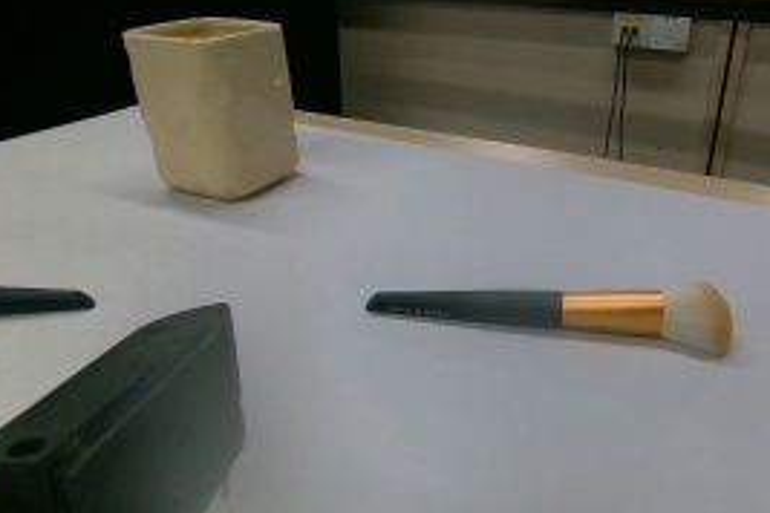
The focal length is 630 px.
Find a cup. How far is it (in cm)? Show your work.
Location: (217, 102)
Edges: (142, 120), (290, 95)
Apparent span = √((290 − 142)² + (120 − 95)²) = 150 px
True span ≈ 9.9 cm
Distance from the camera = focal length × true span / apparent span = 630 × 9.9 / 150 = 41.6 cm
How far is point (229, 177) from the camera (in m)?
0.42
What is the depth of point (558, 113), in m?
1.57
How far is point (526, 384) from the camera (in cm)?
26.5
